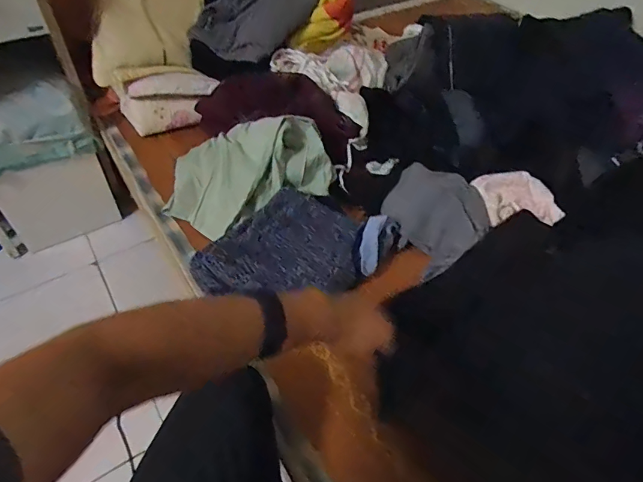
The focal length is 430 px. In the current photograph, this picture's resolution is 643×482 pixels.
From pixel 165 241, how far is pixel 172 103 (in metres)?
0.43

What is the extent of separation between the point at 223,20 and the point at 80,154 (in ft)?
1.74

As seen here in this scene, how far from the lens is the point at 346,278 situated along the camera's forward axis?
831 mm

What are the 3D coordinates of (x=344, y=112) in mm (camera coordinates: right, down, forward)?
(58, -320, 1065)

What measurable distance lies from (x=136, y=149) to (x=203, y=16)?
0.41 m

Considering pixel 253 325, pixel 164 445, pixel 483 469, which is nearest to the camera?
pixel 253 325

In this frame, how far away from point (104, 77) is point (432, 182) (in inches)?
33.56

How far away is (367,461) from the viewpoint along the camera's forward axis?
25.74 inches

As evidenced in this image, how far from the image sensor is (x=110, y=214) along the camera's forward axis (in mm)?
1341

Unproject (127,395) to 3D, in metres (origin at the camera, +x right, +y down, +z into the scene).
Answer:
(-0.150, 0.119, 0.326)

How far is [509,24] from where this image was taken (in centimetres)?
141.4

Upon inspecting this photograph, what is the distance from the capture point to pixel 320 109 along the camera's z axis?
1.06 m

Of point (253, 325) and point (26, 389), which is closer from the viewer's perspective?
point (26, 389)

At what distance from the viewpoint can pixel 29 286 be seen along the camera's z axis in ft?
3.90

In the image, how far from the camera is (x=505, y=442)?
0.63 meters

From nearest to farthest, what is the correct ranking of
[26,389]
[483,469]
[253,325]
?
[26,389] < [253,325] < [483,469]

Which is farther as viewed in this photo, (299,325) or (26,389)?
(299,325)

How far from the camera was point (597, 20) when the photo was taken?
4.887ft

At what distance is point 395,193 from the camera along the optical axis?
984 millimetres

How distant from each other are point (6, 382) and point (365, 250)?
2.169 feet

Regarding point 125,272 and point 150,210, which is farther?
point 125,272

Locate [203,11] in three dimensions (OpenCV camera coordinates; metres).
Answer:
(-0.328, -0.635, 1.172)

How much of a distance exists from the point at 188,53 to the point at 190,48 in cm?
1.3
